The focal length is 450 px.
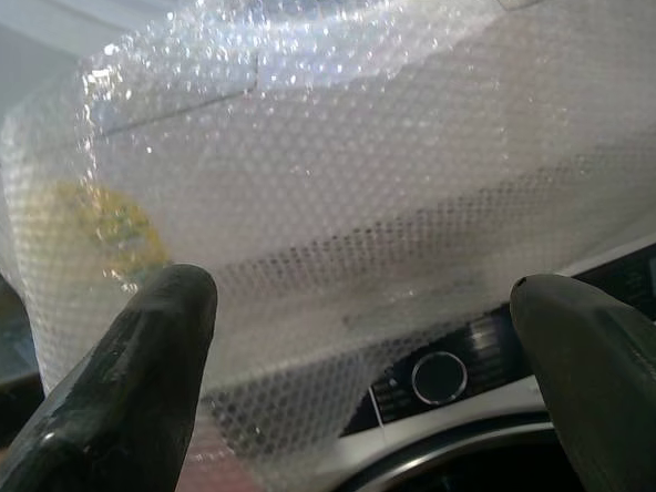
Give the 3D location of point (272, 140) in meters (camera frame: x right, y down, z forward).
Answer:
(-0.030, -0.057, 0.240)

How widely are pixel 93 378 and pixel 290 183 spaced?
0.659ft

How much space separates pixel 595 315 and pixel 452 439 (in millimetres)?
378

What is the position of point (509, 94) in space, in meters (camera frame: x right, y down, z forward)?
(0.103, -0.085, 0.249)

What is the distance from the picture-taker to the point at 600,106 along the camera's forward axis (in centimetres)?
26.8

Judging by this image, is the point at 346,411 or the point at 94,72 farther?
the point at 346,411

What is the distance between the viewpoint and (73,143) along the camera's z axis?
0.226 metres

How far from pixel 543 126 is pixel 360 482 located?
0.332m

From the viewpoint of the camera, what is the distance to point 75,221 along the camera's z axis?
0.797 feet

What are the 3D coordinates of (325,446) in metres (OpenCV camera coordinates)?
(-0.002, 0.166, 0.366)

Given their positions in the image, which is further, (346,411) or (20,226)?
(346,411)

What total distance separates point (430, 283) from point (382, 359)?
0.078 m

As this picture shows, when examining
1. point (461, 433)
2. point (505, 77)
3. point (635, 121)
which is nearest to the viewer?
point (505, 77)

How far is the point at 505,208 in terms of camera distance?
28.6 cm

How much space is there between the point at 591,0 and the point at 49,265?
0.336 meters

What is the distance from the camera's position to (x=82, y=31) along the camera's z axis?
214 mm

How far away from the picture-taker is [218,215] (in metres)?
0.258

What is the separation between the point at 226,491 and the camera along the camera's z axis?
28.8 centimetres

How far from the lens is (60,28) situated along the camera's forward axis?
212 millimetres

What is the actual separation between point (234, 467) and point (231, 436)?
0.035m

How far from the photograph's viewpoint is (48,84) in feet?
0.711

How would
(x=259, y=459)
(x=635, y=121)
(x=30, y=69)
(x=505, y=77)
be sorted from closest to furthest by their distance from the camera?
(x=30, y=69) → (x=505, y=77) → (x=635, y=121) → (x=259, y=459)
